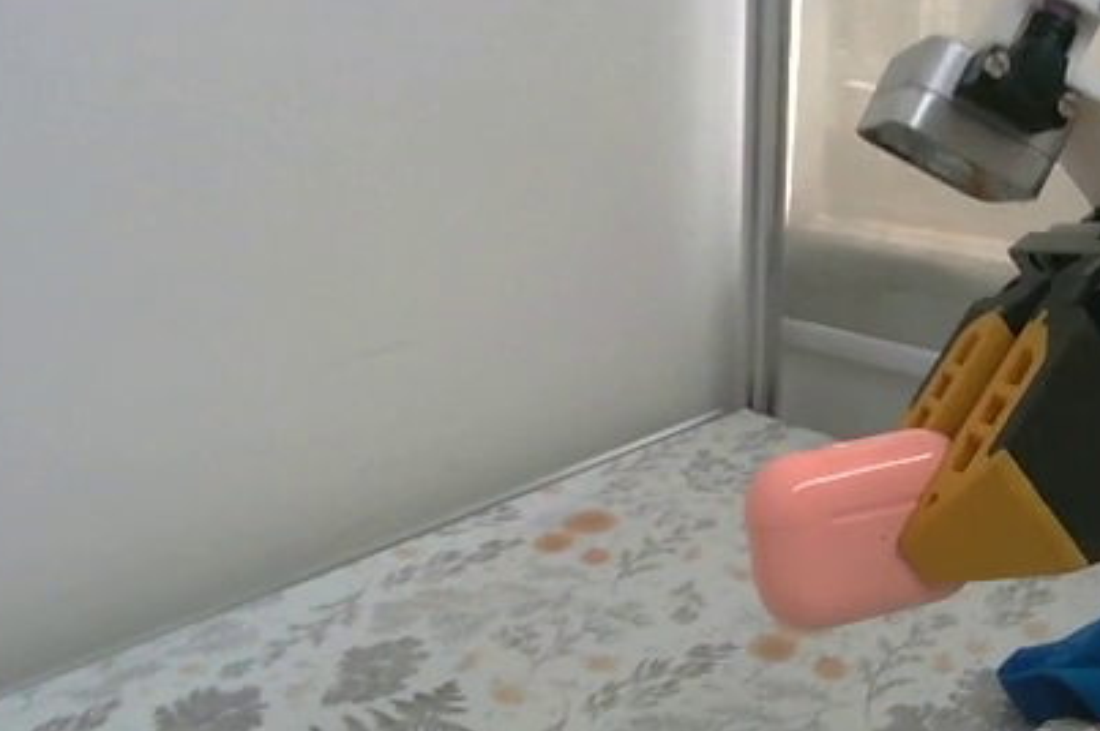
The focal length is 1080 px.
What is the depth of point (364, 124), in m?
0.743
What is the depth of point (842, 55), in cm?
97.8
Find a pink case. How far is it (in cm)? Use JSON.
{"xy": [825, 514], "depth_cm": 26.1}
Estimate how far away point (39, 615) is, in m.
0.665
